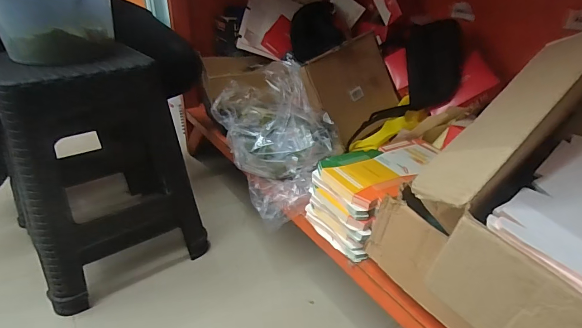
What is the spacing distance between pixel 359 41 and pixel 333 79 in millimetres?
130

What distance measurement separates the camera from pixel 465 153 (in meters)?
0.49

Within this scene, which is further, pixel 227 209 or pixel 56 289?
pixel 227 209

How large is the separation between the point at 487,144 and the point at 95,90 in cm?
66.1

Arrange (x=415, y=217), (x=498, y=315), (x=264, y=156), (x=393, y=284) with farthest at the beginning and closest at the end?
(x=264, y=156)
(x=393, y=284)
(x=415, y=217)
(x=498, y=315)

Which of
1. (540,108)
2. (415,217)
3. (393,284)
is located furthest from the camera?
(393,284)

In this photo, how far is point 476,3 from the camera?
105.3cm

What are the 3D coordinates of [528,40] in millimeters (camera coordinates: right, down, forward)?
(649, -339, 979)

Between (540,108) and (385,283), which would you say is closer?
(540,108)

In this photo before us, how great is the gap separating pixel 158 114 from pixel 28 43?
262 mm

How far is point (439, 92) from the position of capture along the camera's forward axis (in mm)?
1027

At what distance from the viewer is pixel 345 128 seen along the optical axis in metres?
1.02

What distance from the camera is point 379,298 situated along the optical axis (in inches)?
24.92

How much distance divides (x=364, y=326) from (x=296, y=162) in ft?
1.30

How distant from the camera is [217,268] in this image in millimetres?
987

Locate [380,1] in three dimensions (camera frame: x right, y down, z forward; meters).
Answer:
(0.277, -0.503, 1.110)

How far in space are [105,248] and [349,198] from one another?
0.54 m

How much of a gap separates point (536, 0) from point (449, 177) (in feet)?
2.50

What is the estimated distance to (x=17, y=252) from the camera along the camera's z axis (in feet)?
3.46

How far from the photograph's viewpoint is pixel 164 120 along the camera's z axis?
793mm

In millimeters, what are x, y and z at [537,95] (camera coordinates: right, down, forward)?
(330, -91, 479)

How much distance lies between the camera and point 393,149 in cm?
86.3

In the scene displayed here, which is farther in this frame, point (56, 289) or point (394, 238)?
point (56, 289)
